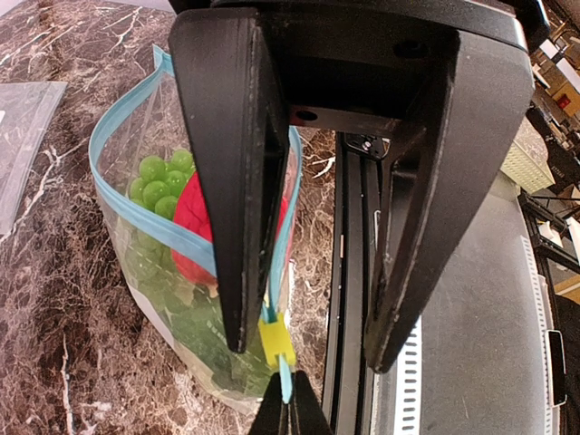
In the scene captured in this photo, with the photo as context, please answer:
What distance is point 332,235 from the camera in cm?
35.6

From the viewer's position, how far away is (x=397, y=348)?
65 millimetres

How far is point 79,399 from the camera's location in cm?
19.1

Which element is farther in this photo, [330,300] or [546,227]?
[546,227]

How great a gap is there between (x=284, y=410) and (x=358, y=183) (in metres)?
0.370

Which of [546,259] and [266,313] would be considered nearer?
[266,313]

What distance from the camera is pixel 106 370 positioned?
0.696 ft

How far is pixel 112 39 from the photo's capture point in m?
0.399

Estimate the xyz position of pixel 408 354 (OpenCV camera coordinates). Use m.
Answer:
(0.144, 0.154, 0.312)

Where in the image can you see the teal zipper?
(137, 213)

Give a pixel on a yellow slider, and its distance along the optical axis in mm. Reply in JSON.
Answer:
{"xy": [274, 343], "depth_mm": 81}

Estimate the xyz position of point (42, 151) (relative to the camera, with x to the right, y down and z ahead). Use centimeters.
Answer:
(-27.4, -7.7, 27.7)

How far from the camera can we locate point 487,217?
497mm

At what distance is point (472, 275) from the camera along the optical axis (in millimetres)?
409

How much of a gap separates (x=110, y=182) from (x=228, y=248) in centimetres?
28.4

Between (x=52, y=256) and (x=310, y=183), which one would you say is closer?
(x=52, y=256)

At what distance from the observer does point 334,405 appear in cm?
26.5

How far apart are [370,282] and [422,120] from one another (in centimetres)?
30.0

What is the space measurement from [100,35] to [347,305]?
0.550m
